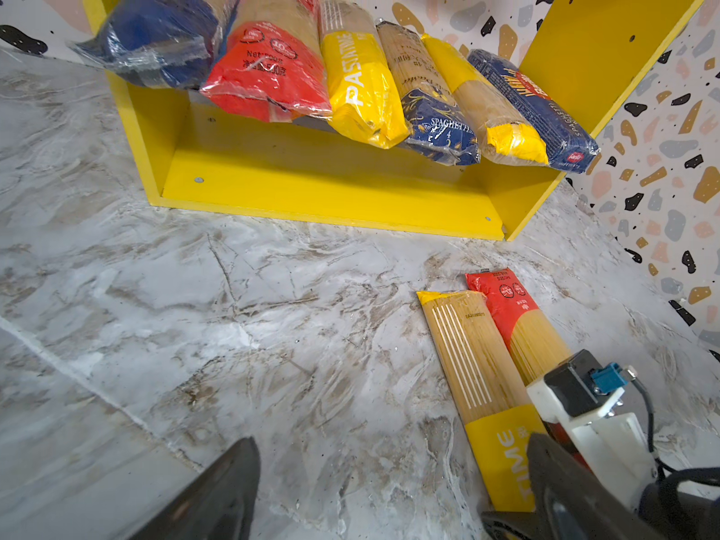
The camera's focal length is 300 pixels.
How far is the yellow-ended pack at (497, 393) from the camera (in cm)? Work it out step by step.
True size ≈ 7.4 cm
Edges: (457, 408), (523, 384)
Apparent size = √((523 - 457)² + (408 - 384)²) = 70 px
Depth = focal length · true size / apparent size = 300 · 7.4 / 70 = 31.7 cm
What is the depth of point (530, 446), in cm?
9.5
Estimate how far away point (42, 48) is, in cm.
42.5
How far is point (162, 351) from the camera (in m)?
0.254
